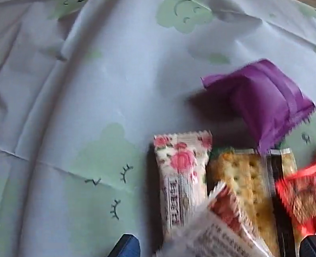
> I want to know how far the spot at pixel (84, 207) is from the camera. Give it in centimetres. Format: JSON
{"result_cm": 13.0}
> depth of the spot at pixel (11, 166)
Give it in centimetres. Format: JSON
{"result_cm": 14.8}
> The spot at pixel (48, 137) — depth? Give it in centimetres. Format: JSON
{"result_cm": 14.2}
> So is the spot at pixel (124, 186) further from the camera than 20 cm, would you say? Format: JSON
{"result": false}
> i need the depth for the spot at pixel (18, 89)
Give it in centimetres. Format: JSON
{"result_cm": 17.2}
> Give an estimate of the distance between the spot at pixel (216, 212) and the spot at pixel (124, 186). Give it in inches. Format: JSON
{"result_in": 2.2}
